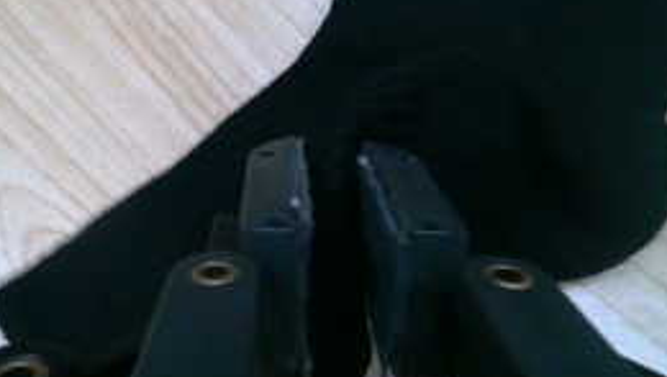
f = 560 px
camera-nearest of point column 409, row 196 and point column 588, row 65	point column 409, row 196
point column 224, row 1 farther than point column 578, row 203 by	4 centimeters
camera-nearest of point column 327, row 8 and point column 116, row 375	point column 116, row 375
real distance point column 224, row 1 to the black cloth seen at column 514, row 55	8 centimeters
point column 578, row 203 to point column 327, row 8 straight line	8 centimeters
